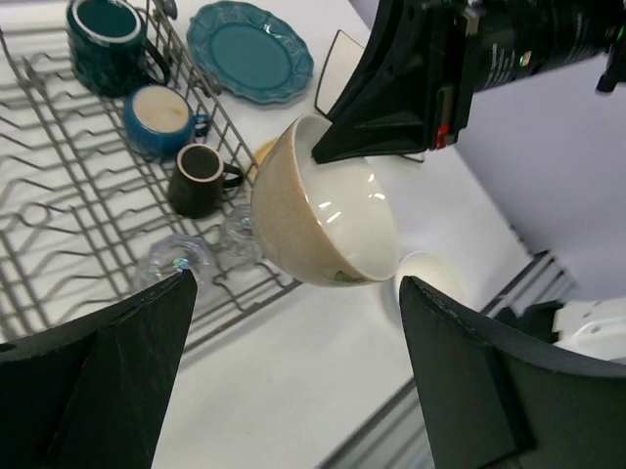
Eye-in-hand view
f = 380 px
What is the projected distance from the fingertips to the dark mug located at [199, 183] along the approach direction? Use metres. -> I'd say 0.227 metres.
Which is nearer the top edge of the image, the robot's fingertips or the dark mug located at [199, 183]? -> The dark mug located at [199, 183] is closer to the top edge than the robot's fingertips.
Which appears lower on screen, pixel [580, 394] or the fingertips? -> In the frame, pixel [580, 394] appears lower than the fingertips.
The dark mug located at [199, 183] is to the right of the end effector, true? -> nope
